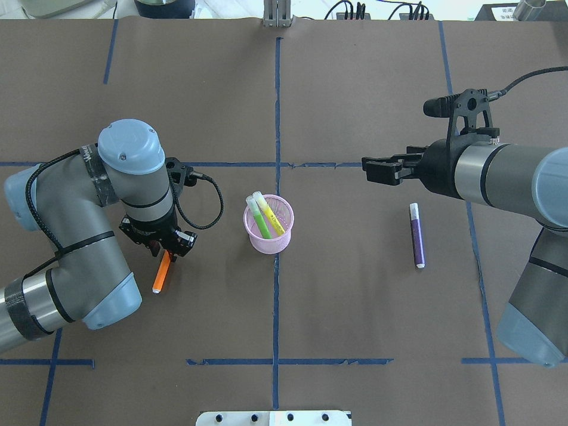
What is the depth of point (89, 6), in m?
1.190
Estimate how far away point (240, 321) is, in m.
0.783
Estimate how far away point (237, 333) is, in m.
0.772
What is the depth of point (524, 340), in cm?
47.2
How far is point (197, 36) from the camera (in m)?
1.022
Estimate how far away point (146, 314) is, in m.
0.786
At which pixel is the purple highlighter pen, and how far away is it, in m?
(417, 238), 0.834 m
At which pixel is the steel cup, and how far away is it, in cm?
(526, 10), 107.5 cm
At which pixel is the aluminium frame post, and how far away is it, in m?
(277, 14), 0.992 m
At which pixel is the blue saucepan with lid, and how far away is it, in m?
(149, 9), 1.107 m
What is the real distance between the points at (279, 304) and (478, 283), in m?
0.390
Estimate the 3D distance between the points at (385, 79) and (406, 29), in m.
0.162
